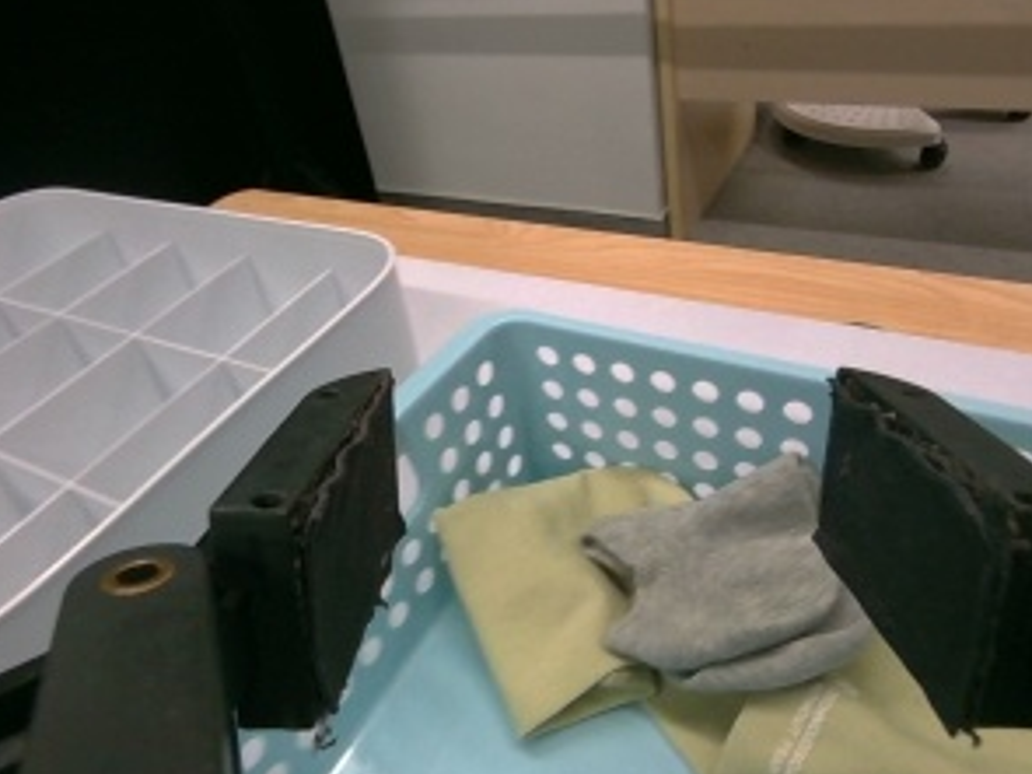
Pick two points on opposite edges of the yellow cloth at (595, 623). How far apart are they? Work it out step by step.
Actual size ~ 7.9 cm
Endpoints: (553, 482), (620, 703)
Size in pixels = sqrt((620 - 553)**2 + (703 - 482)**2) = 231 px
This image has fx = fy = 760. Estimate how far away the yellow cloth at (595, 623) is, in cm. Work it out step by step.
Depth = focal length * actual size / size in pixels = 760 * 7.9 / 231 = 26.0 cm
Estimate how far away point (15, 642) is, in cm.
21.4
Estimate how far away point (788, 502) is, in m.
0.24
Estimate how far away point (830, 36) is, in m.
1.27
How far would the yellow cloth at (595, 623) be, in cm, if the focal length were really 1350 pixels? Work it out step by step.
Depth = focal length * actual size / size in pixels = 1350 * 7.9 / 231 = 46.2 cm
